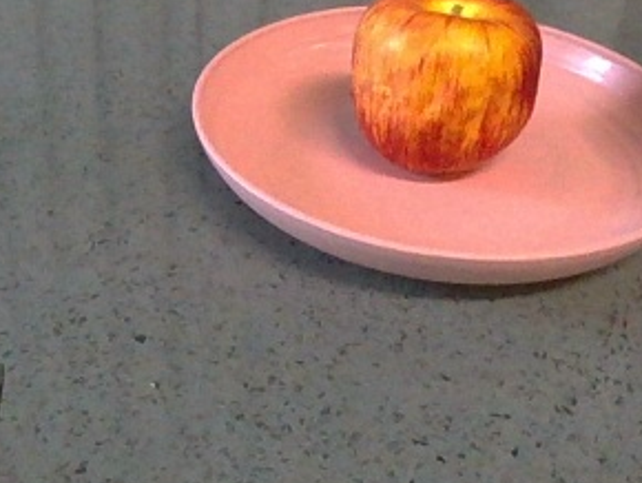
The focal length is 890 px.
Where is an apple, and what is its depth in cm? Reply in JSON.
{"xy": [446, 67], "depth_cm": 30.0}
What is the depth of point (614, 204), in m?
0.32
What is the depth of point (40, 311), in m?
0.27
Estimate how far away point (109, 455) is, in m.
0.23
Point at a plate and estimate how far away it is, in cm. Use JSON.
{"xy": [607, 167], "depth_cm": 34.3}
